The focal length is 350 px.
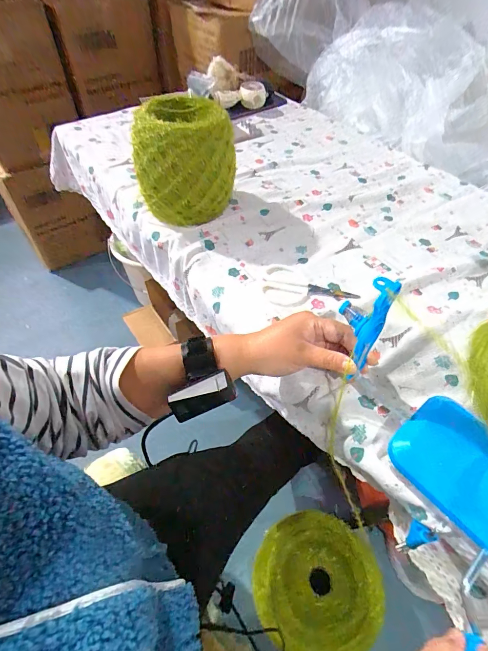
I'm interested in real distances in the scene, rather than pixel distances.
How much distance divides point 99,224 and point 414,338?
1.666 metres

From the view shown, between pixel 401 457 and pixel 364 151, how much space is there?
28.67 inches

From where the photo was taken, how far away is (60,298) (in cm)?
181.4

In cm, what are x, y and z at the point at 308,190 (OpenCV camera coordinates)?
(12.6, -26.3, 68.8)

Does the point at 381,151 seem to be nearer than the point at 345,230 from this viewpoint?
No

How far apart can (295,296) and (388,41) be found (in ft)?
2.688

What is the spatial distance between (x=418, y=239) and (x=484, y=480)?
431mm

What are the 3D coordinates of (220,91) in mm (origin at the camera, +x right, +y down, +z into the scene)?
(-61, -613, 924)

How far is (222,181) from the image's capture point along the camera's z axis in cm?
57.5

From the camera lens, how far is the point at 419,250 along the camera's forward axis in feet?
1.941

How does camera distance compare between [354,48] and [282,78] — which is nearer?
[354,48]

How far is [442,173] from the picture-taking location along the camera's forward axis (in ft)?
2.459

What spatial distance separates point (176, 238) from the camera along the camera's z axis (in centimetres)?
59.5

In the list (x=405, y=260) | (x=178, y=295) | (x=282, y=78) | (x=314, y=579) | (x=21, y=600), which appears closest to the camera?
(x=21, y=600)

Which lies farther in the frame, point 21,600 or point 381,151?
point 381,151

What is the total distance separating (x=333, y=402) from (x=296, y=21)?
1.034 meters

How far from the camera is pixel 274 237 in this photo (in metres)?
0.600

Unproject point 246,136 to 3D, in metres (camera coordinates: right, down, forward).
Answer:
(0.005, -0.455, 0.848)

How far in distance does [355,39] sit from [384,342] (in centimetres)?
87.1

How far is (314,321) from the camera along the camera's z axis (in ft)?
1.284

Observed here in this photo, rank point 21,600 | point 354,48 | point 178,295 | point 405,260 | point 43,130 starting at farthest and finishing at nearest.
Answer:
point 43,130, point 354,48, point 178,295, point 405,260, point 21,600

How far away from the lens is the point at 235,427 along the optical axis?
1206 millimetres

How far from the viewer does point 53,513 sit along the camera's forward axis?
22.6 centimetres
